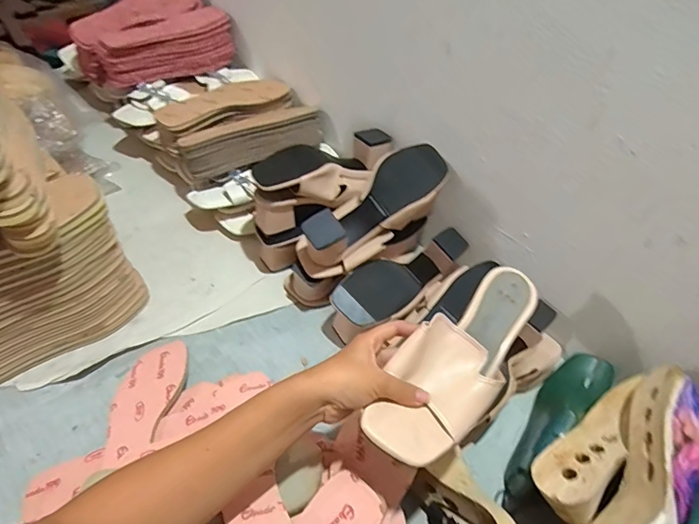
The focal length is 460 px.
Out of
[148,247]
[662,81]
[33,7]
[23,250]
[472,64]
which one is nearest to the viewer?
[662,81]

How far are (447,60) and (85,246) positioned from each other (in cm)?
51.7

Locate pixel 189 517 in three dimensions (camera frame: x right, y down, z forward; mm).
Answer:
(-119, 190, 339)

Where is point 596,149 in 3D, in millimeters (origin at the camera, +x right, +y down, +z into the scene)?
(276, -126, 511)

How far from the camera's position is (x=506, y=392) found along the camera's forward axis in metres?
0.56

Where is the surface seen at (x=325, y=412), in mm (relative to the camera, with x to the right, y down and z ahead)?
(-20, 126, 381)

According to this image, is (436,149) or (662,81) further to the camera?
(436,149)

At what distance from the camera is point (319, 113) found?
0.82m

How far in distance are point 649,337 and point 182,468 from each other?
21.58 inches

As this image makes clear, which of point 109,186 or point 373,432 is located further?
point 109,186

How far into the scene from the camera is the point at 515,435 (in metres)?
0.61

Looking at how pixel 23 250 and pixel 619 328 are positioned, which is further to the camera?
pixel 619 328

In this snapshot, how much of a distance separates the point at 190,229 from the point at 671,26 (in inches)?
27.56

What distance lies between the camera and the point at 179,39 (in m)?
0.83

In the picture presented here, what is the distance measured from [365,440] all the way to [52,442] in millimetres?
387

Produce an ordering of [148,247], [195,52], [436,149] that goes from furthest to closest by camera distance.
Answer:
[195,52] → [148,247] → [436,149]

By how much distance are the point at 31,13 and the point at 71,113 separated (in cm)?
66.1

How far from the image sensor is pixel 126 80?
0.84 metres

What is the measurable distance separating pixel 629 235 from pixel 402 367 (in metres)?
0.32

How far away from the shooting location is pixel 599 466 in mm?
467

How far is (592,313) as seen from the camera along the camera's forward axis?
61.8 cm

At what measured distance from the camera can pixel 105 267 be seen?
1.938 feet

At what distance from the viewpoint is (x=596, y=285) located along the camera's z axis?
23.11 inches
